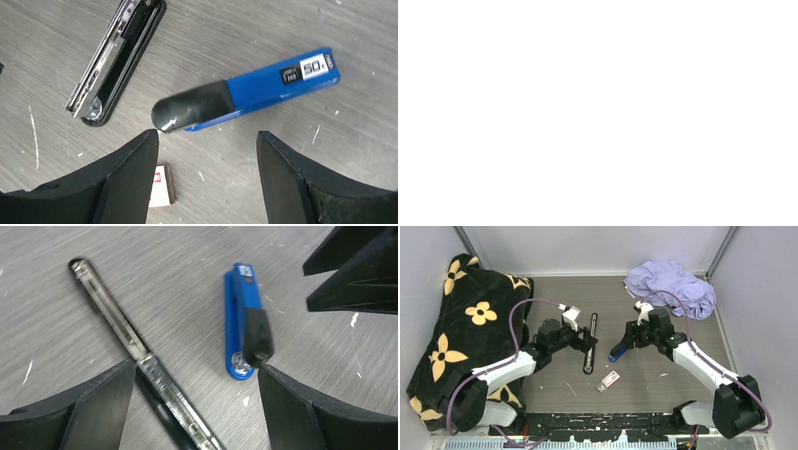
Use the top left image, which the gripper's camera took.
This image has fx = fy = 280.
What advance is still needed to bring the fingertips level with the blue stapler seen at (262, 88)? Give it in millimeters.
Approx. 56 millimeters.
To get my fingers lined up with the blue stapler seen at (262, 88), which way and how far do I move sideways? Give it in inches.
1.6 inches right, approximately.
